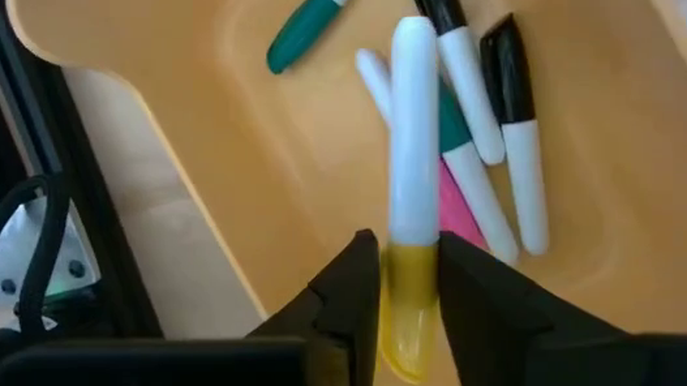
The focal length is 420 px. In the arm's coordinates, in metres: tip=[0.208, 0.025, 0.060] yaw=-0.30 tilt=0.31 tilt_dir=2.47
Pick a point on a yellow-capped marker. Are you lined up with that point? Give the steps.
Yellow-capped marker: pixel (411, 247)
Spot straight below the gripper: (402, 246)
Gap right in the image ≈ 0.005 m
Gap up in the image ≈ 0.006 m
Image right, in the arm's axes = (cos(yaw), sin(yaw)) = (cos(-0.30), sin(-0.30)) = (0.955, -0.296)
Image up, in the arm's axes = (-sin(yaw), cos(yaw)) = (0.296, 0.955)
Move = gap right × image right + gap up × image up = 0.005 × (0.955, -0.296) + 0.006 × (0.296, 0.955) = (0.007, 0.004) m
New position = tip + move = (0.208, 0.025) + (0.007, 0.004) = (0.215, 0.029) m
Length of the move = √(0.007² + 0.004²) = 0.008 m
Lined up (within 0.02 m)? 0.008 < 0.02, so yes
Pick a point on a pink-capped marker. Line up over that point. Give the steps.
Pink-capped marker: pixel (466, 223)
Spot straight below the gripper: (402, 246)
Gap right in the image ≈ 0.013 m
Gap up in the image ≈ -0.012 m, after correcting for the viewing angle (in raw pixels, the point is above the landing spot)
Image right, in the arm's axes = (cos(yaw), sin(yaw)) = (cos(-0.30), sin(-0.30)) = (0.955, -0.296)
Image up, in the arm's axes = (-sin(yaw), cos(yaw)) = (0.296, 0.955)
Move = gap right × image right + gap up × image up = 0.013 × (0.955, -0.296) + (-0.012) × (0.296, 0.955) = (0.009, -0.015) m
New position = tip + move = (0.208, 0.025) + (0.009, -0.015) = (0.217, 0.010) m
Length of the move = √(0.009² + (-0.015)²) = 0.017 m
Lined up before moving (within 0.02 m)? 0.017 < 0.02, so yes
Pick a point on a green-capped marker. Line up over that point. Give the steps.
Green-capped marker: pixel (321, 5)
Spot straight below the gripper: (402, 246)
Gap right in the image ≈ -0.045 m
Gap up in the image ≈ 0.069 m
Image right, in the arm's axes = (cos(yaw), sin(yaw)) = (cos(-0.30), sin(-0.30)) = (0.955, -0.296)
Image up, in the arm's axes = (-sin(yaw), cos(yaw)) = (0.296, 0.955)
Move = gap right × image right + gap up × image up = -0.045 × (0.955, -0.296) + 0.069 × (0.296, 0.955) = (-0.023, 0.079) m
New position = tip + move = (0.208, 0.025) + (-0.023, 0.079) = (0.185, 0.104) m
Length of the move = √((-0.023)² + 0.079²) = 0.082 m
Lined up before moving (within 0.02 m)? 0.082 ≥ 0.02, so no
